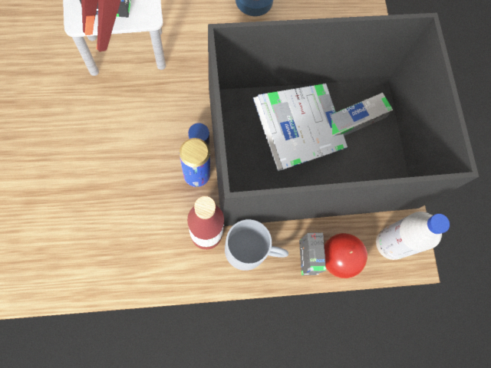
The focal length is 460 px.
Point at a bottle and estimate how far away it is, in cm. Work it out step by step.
Position in the image: (411, 234)
Opposite edges: (404, 217), (421, 251)
Size in pixels = √((421 - 404)² + (251 - 217)²) = 38 px
Real size ≈ 6.1 cm
Distance = focal length × real size / size in pixels = 460 × 6.1 / 38 = 73.8 cm
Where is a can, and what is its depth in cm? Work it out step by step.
Position in the image: (196, 162)
Opposite edges: (181, 162), (209, 162)
Size in pixels = 209 - 181 = 28 px
Real size ≈ 4.9 cm
Distance = focal length × real size / size in pixels = 460 × 4.9 / 28 = 80.5 cm
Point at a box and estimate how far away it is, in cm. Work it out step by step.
Position in the image: (312, 254)
Opposite edges: (310, 233), (313, 274)
Size in pixels = √((313 - 310)² + (274 - 233)²) = 41 px
Real size ≈ 7.2 cm
Distance = focal length × real size / size in pixels = 460 × 7.2 / 41 = 80.8 cm
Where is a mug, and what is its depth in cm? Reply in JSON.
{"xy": [250, 245], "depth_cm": 88.6}
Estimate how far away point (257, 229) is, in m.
0.860
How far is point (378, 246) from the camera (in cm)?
89.8
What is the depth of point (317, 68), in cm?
93.3
